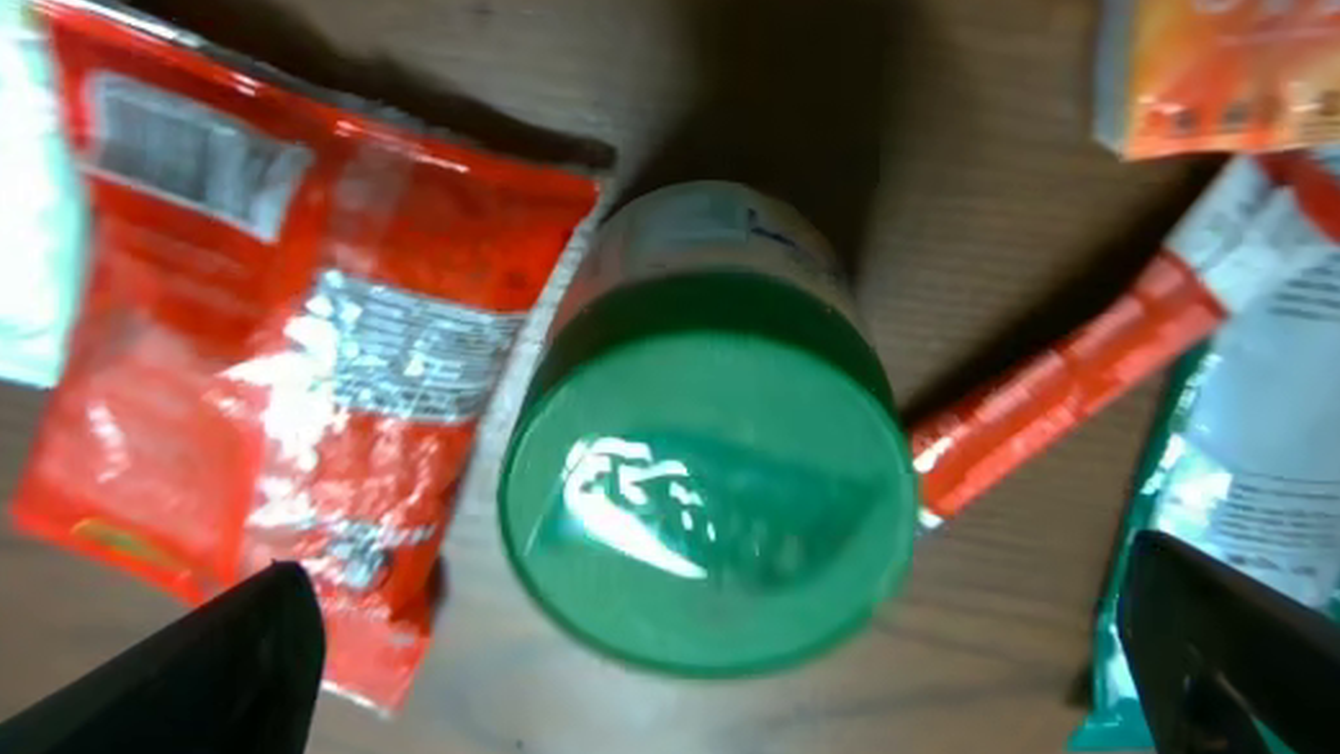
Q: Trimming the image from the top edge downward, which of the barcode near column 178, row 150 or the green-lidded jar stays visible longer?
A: The green-lidded jar.
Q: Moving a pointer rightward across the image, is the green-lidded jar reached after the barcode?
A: Yes.
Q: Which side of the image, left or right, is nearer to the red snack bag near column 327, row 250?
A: Left.
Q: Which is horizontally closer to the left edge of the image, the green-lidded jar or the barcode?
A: The barcode.
